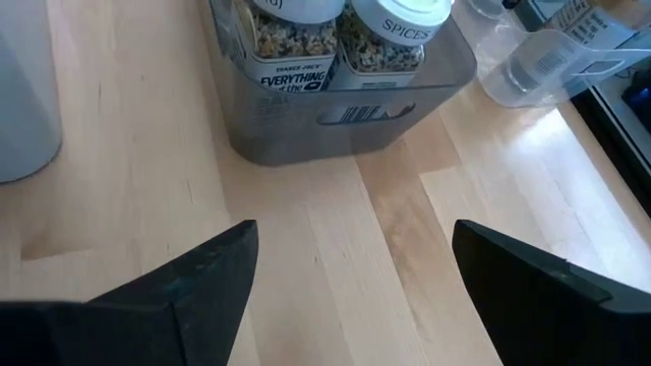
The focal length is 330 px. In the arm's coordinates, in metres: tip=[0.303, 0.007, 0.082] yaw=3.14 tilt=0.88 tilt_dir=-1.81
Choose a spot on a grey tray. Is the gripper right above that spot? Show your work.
Grey tray: pixel (281, 132)
Where the gripper would land: (298, 289)
Gap right in the picture ≈ -0.022 m
Gap up in the picture ≈ 0.071 m
Picture right, in the arm's axes = (cos(yaw), sin(yaw)) = (cos(3.14), sin(3.14)) = (-1.000, 0.002)
Picture up, in the arm's axes = (-sin(yaw), cos(yaw)) = (-0.002, -1.000)
Move = gap right × picture right + gap up × picture up = -0.022 × (-1.000, 0.002) + 0.071 × (-0.002, -1.000) = (0.022, -0.071) m
Goal = tip + move = (0.303, 0.007) + (0.022, -0.071) = (0.325, -0.064) m
Distance to move = √(0.022² + (-0.071)²) = 0.074 m
Lined up (within 0.02 m)? 0.074 ≥ 0.02, so no
